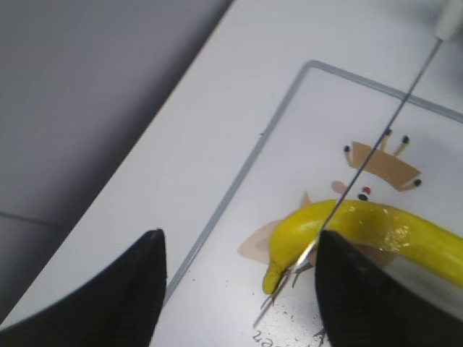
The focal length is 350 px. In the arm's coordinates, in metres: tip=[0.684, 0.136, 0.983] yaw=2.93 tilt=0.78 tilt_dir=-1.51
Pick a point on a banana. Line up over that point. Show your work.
Banana: at (381, 227)
Spot straight below the gripper: (297, 289)
Gap right in the image ≈ 0.069 m
Gap up in the image ≈ 0.042 m
Image right, in the arm's axes = (cos(yaw), sin(yaw)) = (cos(2.93), sin(2.93)) = (-0.978, 0.210)
Image up, in the arm's axes = (-sin(yaw), cos(yaw)) = (-0.210, -0.978)
Move = gap right * image right + gap up * image up = 0.069 * (-0.978, 0.210) + 0.042 * (-0.210, -0.978) = (-0.076, -0.027) m
Target = tip + move = (0.684, 0.136) + (-0.076, -0.027) = (0.608, 0.109) m
Distance to move = sqrt((-0.076)^2 + (-0.027)^2) = 0.081 m
Already lined up (within 0.02 m)? 0.081 >= 0.02, so no
